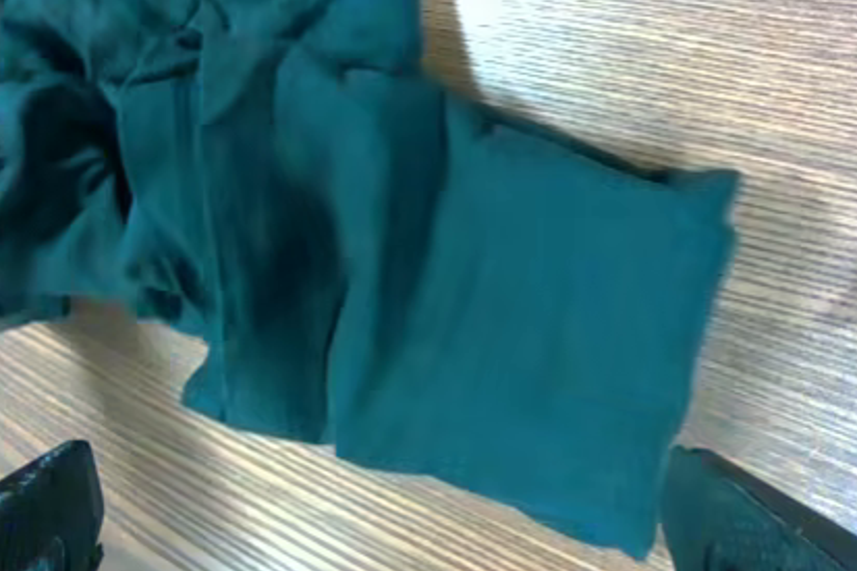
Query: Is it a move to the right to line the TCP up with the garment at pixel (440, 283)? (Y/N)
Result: Y
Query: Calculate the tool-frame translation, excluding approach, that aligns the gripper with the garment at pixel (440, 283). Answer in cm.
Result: right: 1.6; down: 5.4
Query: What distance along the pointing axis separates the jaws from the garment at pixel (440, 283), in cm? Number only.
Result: 15.4
